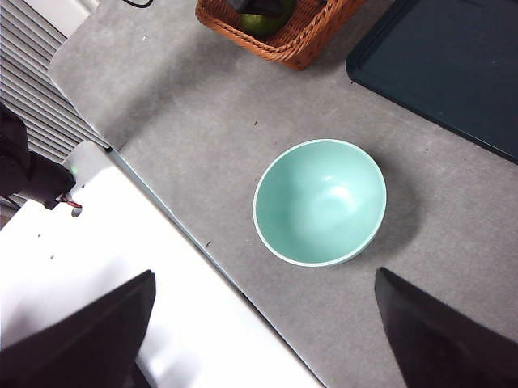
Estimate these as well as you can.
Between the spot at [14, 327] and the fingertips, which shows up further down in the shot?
In the shot, the spot at [14, 327] appears further down.

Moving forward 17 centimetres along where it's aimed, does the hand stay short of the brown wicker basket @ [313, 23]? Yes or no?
Yes

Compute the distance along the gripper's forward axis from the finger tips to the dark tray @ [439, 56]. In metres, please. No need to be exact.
Along where the gripper points, the separation between its tips and the dark tray @ [439, 56] is 0.30 metres.

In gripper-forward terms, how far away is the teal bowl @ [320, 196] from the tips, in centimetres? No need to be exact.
Along where the gripper points, the separation between its tips and the teal bowl @ [320, 196] is 24 centimetres.

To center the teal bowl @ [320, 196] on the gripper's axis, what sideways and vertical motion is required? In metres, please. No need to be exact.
To line the gripper up with the teal bowl @ [320, 196] in its own frame, it should move 0.06 metres right and 0.07 metres down.

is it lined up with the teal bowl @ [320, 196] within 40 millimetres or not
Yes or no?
No

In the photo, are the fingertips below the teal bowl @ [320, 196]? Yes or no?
Yes.

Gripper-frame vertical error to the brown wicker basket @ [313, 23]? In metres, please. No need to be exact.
For the arm to point straight at the brown wicker basket @ [313, 23], its up/down shift in the gripper's frame is 0.10 metres up.

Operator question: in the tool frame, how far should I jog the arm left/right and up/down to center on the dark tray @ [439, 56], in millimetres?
The sideways and vertical offset from the gripper's axis to the dark tray @ [439, 56] is 181 millimetres right and 66 millimetres up.

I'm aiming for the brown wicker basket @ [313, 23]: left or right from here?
With the gripper as reference, the brown wicker basket @ [313, 23] sits to the right.

